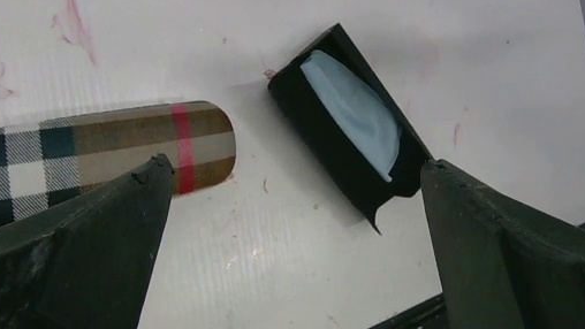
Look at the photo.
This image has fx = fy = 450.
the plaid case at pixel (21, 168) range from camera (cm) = 25
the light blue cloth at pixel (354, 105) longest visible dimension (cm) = 13
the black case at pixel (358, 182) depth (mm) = 402
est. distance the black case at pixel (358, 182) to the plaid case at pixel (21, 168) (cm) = 26
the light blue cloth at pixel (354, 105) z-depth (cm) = 41
